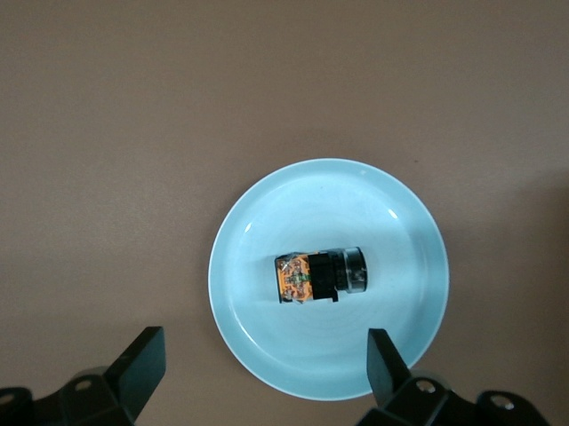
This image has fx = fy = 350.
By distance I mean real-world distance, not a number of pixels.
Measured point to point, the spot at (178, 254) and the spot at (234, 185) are 7.2 centimeters apart.
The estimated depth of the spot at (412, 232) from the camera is 27.7 centimeters.
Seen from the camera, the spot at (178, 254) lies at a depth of 27.8 centimeters.
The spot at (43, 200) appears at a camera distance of 27.3 centimeters.
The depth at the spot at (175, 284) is 27.8 centimeters.
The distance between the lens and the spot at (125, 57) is 28.0 centimeters.
